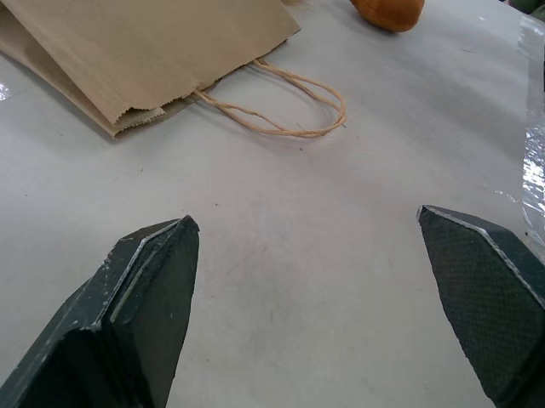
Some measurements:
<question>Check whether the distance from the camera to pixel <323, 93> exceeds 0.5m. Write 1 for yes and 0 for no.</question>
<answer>0</answer>
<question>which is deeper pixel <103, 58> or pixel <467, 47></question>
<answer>Pixel <467, 47>.</answer>
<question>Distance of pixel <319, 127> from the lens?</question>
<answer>0.244m.</answer>
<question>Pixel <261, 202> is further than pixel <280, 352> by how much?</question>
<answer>0.045m.</answer>
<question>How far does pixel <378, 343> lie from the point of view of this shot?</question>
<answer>0.155m.</answer>
